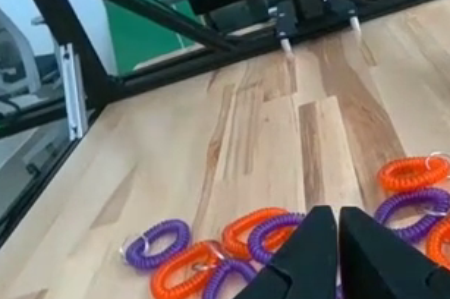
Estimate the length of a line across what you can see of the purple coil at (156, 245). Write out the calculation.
Real size ≈ 5.3 cm
Edge pixels: (130, 264), (187, 225)
Size in pixels = √((187 − 130)² + (264 − 225)²) = 69 px
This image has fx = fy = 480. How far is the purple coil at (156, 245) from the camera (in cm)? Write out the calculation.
Distance = focal length × real size / size in pixels = 480 × 5.3 / 69 = 36.9 cm
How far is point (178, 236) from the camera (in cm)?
38.6
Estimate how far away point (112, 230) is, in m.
0.43
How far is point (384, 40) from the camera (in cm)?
62.8
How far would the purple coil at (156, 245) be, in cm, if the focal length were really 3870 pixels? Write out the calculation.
Distance = focal length × real size / size in pixels = 3870 × 5.3 / 69 = 297.3 cm
